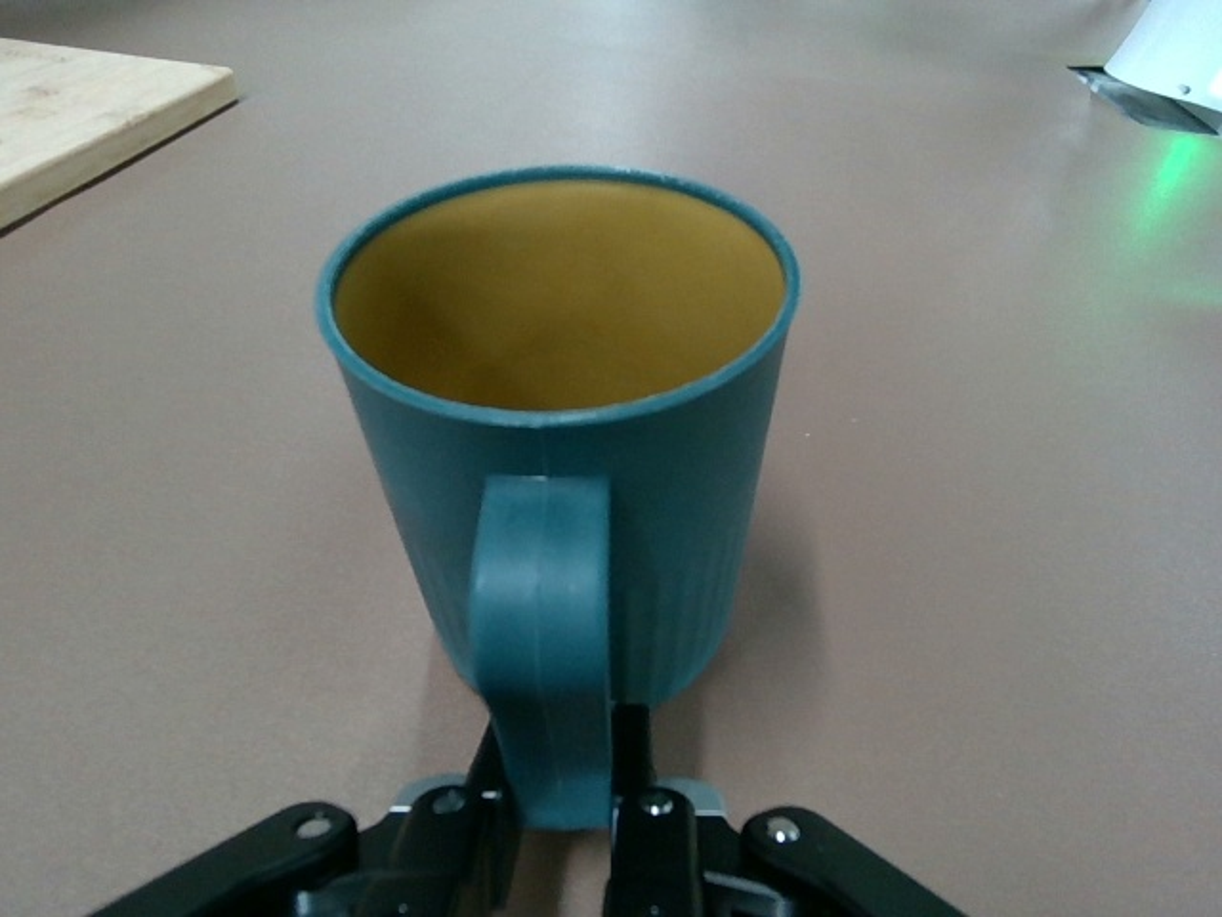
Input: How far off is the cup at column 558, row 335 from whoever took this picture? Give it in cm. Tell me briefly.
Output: 16.3 cm.
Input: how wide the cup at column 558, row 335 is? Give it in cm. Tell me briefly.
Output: Just about 6.6 cm.
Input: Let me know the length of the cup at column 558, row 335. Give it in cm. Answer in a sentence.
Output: I'd put the cup at column 558, row 335 at 10.9 cm.
